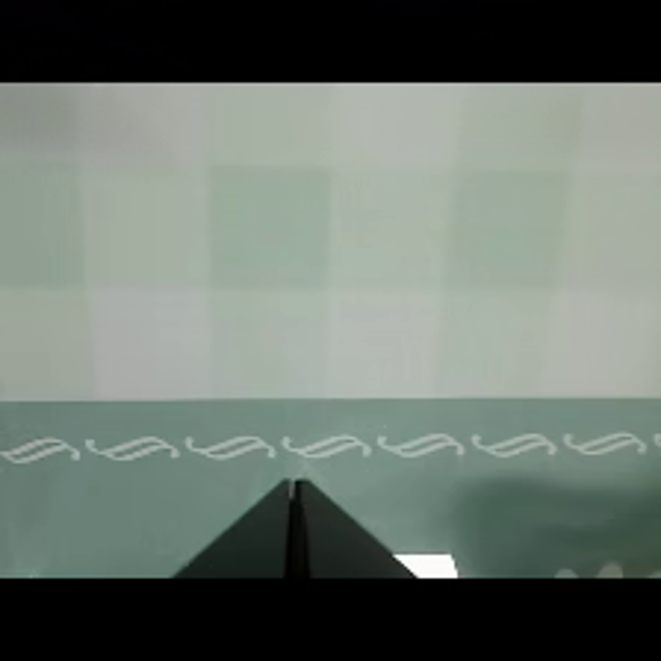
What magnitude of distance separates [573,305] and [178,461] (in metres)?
0.160

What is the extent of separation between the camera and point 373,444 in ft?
0.863

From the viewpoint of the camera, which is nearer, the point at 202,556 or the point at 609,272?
the point at 202,556

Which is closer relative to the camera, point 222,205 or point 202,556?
point 202,556

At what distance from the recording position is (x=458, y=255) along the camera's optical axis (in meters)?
0.244

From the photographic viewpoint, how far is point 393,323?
249 millimetres

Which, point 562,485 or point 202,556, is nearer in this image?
point 202,556

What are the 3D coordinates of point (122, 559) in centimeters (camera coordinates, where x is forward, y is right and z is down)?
(26.9, -6.6, 7.6)

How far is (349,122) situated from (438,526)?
162 mm

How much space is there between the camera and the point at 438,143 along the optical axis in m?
0.231

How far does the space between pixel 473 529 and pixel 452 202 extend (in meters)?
0.133

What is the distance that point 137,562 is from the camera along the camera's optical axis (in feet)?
0.887

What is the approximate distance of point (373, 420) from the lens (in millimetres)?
260

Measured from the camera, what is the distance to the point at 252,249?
23.6 cm

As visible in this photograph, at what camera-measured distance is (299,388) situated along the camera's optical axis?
25.3 centimetres

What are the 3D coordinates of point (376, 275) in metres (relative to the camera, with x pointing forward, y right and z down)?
(0.243, 0.032, -0.033)

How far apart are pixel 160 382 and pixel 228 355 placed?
27 mm

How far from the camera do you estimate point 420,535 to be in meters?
0.279

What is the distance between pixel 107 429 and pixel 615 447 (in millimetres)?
201

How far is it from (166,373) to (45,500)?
6.9 centimetres

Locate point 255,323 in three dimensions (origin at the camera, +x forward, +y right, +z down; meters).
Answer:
(0.244, -0.012, -0.016)
